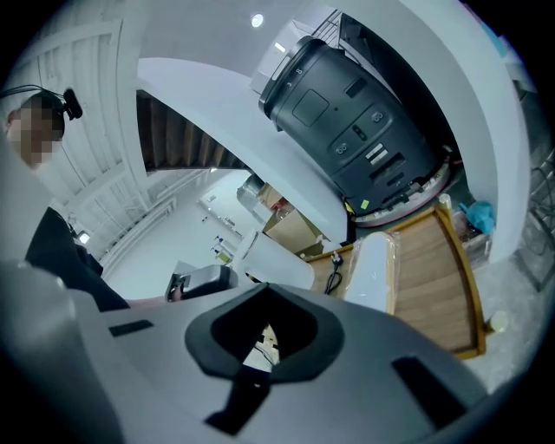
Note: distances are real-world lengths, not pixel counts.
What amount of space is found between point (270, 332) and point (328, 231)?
64.1cm

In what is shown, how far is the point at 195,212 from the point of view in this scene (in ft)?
9.679

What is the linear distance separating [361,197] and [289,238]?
53.5cm

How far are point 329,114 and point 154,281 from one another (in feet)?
10.947

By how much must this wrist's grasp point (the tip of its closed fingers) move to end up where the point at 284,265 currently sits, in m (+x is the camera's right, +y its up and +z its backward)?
(0.048, -0.084, -0.286)

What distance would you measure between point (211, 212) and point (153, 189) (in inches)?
57.37

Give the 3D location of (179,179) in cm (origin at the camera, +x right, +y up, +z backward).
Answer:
(-193.8, 87.0, -235.2)

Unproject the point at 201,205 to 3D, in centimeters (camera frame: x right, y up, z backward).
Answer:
(-177.9, 41.6, -309.5)

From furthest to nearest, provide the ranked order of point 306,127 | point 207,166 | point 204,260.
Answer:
1. point 204,260
2. point 207,166
3. point 306,127

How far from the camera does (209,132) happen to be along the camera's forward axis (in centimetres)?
65.5

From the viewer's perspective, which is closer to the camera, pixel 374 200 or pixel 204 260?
pixel 374 200

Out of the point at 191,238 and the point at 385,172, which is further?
the point at 191,238

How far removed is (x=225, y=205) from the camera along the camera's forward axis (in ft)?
11.098

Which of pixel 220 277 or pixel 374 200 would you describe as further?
pixel 374 200

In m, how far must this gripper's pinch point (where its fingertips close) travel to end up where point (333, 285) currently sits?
0.318

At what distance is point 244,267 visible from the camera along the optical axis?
0.348 meters

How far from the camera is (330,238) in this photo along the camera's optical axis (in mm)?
809

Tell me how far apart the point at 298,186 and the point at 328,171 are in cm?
19.3

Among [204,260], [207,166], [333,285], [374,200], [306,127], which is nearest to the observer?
[333,285]

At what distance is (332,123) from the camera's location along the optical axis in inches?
19.69

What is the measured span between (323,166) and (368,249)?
56.1 centimetres

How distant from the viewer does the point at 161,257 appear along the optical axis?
2.155 metres

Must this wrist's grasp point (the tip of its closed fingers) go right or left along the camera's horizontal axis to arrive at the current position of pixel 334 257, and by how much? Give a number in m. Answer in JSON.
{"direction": "right", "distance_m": 0.198}

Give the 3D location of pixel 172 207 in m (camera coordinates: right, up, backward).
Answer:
(-2.295, 0.317, -2.600)

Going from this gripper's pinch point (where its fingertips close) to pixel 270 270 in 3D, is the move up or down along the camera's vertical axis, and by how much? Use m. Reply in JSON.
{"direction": "down", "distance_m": 0.091}

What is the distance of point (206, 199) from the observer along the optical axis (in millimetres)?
3221

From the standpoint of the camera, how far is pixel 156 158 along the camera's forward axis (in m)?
1.401
